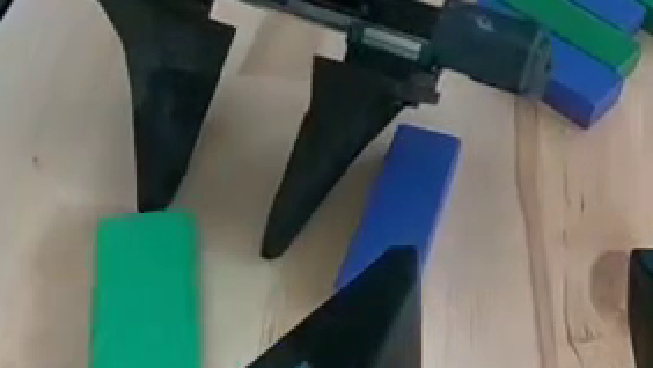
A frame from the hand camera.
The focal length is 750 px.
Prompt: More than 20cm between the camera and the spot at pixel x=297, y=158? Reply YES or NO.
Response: YES.

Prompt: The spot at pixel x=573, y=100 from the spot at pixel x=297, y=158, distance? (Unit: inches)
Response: Looks like 4.8in.

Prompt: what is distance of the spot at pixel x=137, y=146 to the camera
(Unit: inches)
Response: Estimated at 10.5in.

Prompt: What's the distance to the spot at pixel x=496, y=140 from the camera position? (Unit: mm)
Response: About 297mm.

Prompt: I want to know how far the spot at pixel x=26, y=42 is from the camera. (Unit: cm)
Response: Somewhere near 33.5cm.

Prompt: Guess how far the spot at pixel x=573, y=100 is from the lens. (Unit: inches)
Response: It's 11.6in away.

